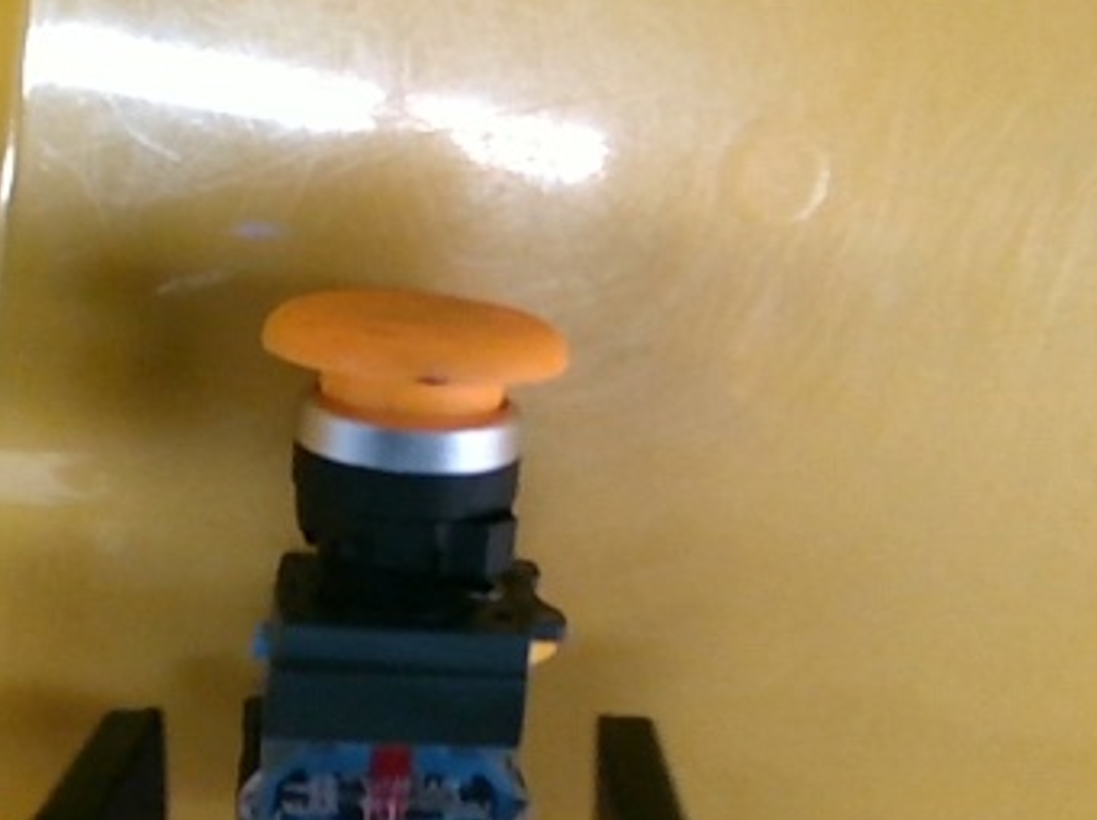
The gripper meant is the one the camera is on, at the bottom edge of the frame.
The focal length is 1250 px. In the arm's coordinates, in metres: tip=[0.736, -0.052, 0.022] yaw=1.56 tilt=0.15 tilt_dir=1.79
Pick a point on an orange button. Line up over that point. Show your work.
Orange button: pixel (390, 596)
Spot straight below the gripper: (386, 782)
Error right in the picture ≈ 0.001 m
Error up in the picture ≈ 0.026 m
Picture right, in the arm's axes = (cos(yaw), sin(yaw)) = (cos(1.56), sin(1.56)) = (0.011, 1.000)
Picture up, in the arm's axes = (-sin(yaw), cos(yaw)) = (-1.000, 0.011)
Move = error right × picture right + error up × picture up = 0.001 × (0.011, 1.000) + 0.026 × (-1.000, 0.011) = (-0.026, 0.001) m
New position = tip + move = (0.736, -0.052) + (-0.026, 0.001) = (0.710, -0.051) m
Distance to move = √((-0.026)² + 0.001²) = 0.026 m
Lined up to begin with (within 0.02 m)? 0.026 ≥ 0.02, so no
